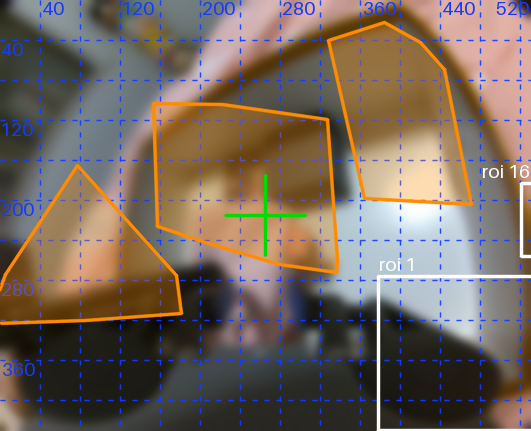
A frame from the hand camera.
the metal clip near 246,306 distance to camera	0.166 m
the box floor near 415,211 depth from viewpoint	0.170 m
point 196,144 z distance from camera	0.254 m
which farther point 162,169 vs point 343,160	point 162,169
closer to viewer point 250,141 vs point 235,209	point 235,209
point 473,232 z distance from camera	0.128 m
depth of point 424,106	0.175 m
